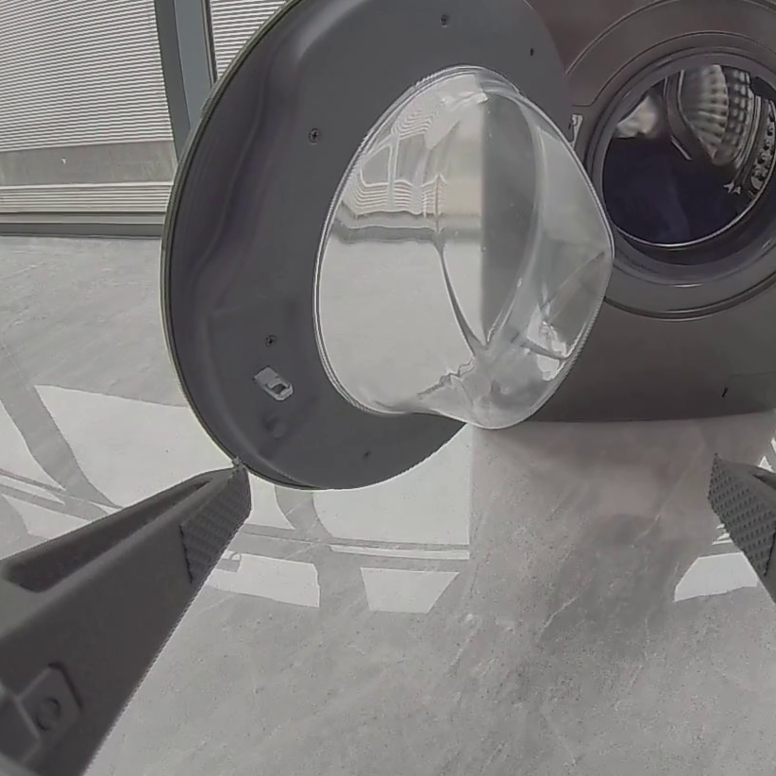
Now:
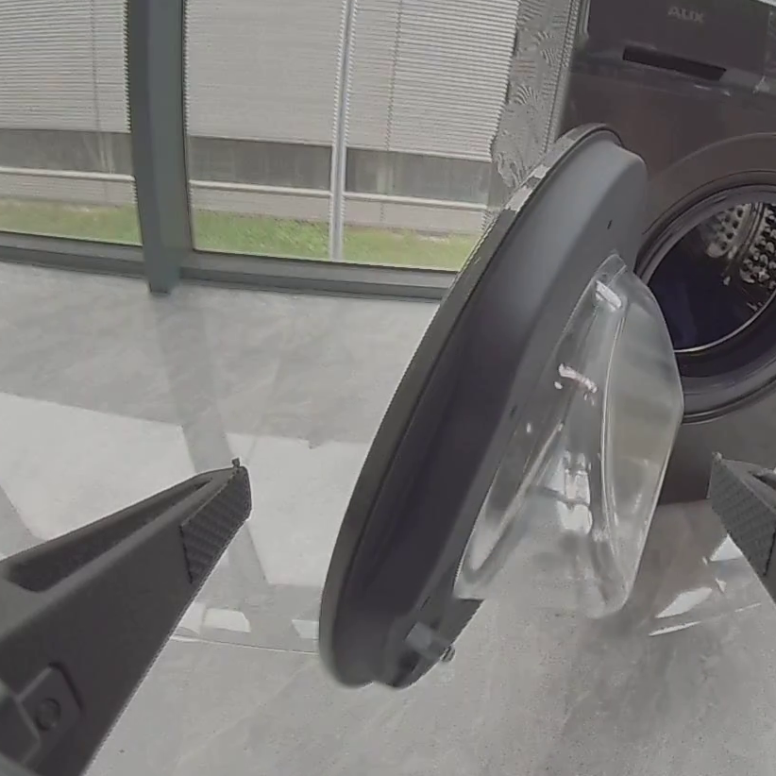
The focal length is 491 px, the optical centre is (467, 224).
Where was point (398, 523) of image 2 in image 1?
[213, 216]
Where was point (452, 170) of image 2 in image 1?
hidden
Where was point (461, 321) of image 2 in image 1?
[256, 47]
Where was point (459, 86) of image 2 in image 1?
hidden
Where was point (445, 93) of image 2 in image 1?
hidden
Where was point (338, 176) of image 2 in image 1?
hidden
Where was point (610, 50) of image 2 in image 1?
out of view
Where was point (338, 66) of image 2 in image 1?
hidden
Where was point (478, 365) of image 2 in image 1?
[269, 80]
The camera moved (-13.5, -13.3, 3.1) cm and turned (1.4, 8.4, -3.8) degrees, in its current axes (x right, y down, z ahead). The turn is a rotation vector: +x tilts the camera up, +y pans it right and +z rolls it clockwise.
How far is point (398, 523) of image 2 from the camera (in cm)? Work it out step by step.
Same point in image 1: (213, 216)
Lens distortion: too large to triangulate
Depth ≈ 18.4 cm
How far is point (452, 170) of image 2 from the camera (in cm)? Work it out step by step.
Same point in image 1: hidden, so can't triangulate
Depth ≈ 131.3 cm
